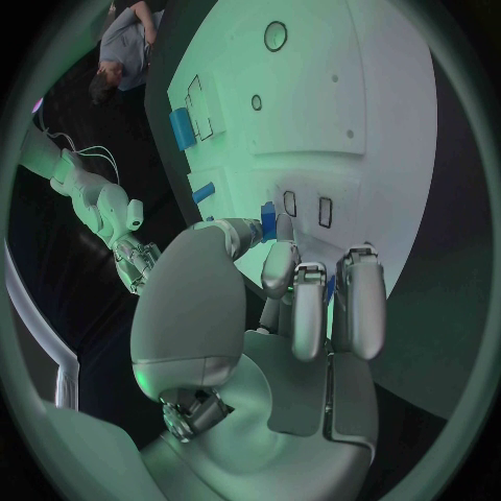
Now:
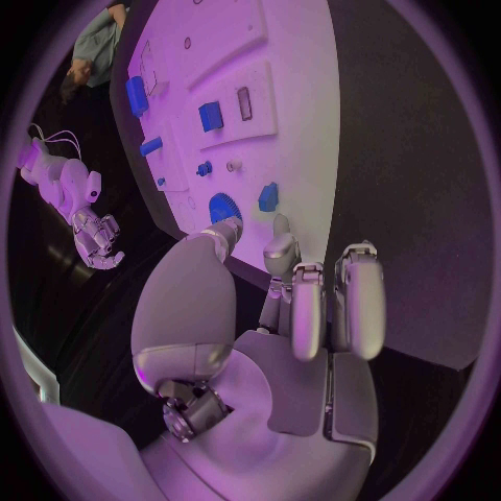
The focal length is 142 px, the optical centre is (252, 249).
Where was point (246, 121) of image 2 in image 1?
[323, 227]
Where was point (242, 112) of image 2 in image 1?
[320, 217]
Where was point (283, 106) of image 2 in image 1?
[362, 229]
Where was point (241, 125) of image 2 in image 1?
[316, 227]
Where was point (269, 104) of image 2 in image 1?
[351, 227]
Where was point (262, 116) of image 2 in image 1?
[341, 232]
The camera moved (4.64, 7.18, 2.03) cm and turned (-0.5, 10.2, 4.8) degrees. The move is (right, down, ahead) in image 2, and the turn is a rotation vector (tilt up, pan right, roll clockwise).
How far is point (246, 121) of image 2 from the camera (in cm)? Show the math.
In image 1: (323, 227)
Lens distortion: too large to triangulate
Depth by eye ≈ 10.9 cm
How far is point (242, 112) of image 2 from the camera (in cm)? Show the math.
In image 1: (320, 217)
Lens distortion: too large to triangulate
Depth by eye ≈ 10.5 cm
